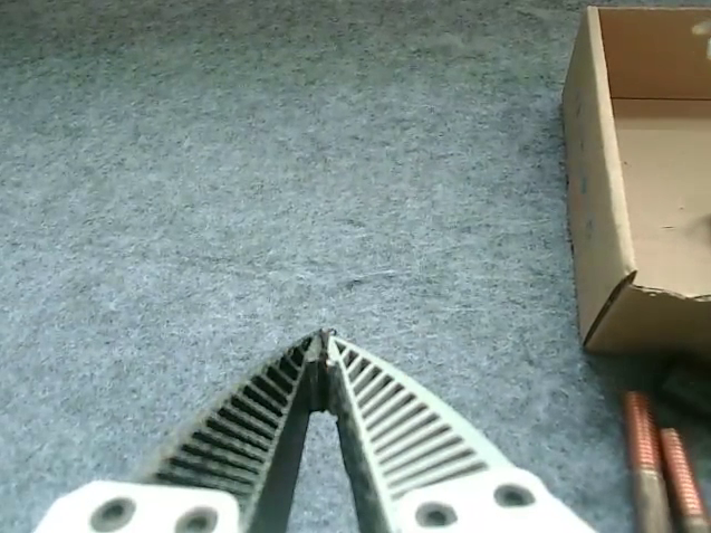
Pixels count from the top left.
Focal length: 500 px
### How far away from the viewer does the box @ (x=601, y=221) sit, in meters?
0.176 m

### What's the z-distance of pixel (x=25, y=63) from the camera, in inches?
15.1 in

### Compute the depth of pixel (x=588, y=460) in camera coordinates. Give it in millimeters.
170 mm

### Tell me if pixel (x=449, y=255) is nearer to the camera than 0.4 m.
Yes

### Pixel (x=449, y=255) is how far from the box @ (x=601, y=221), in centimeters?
6.7 cm

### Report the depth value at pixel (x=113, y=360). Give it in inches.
8.6 in

